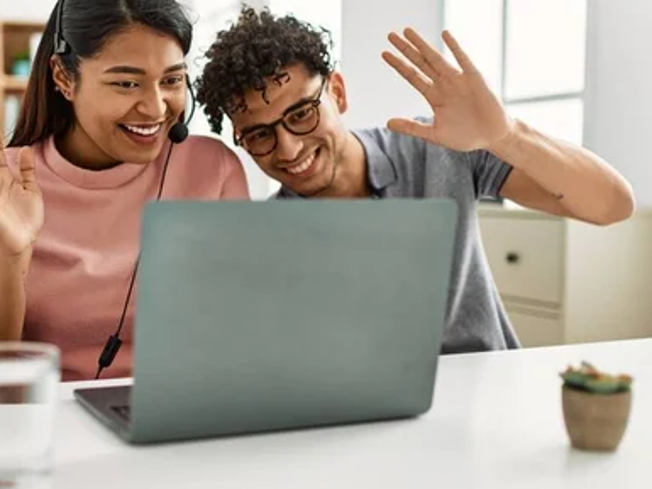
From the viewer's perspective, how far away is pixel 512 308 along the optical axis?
283cm

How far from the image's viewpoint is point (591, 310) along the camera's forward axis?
2708 mm

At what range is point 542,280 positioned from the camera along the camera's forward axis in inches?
108

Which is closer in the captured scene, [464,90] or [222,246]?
[222,246]

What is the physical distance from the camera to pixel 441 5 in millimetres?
3771

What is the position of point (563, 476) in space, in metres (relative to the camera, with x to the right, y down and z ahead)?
(0.19, 0.18, 0.77)

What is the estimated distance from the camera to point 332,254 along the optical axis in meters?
0.82

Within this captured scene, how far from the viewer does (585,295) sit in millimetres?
2697

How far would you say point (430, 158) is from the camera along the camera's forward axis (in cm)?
162

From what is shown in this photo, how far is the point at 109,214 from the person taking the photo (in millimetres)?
1503

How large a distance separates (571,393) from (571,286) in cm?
189

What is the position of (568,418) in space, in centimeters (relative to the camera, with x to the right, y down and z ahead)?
(21, 15, 84)

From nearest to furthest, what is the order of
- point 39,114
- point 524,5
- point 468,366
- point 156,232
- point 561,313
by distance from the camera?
1. point 156,232
2. point 468,366
3. point 39,114
4. point 561,313
5. point 524,5

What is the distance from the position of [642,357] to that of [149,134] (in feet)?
2.61

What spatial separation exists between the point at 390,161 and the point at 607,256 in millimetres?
1286

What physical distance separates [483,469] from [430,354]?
5.8 inches

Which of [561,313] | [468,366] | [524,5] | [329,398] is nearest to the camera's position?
[329,398]

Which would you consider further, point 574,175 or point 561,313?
point 561,313

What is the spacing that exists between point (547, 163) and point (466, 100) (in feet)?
0.70

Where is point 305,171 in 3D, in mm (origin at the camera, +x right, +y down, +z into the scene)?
(-33, -116, 1532)

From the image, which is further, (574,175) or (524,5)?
(524,5)

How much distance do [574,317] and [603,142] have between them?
2.10 ft

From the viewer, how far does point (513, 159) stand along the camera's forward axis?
1497mm
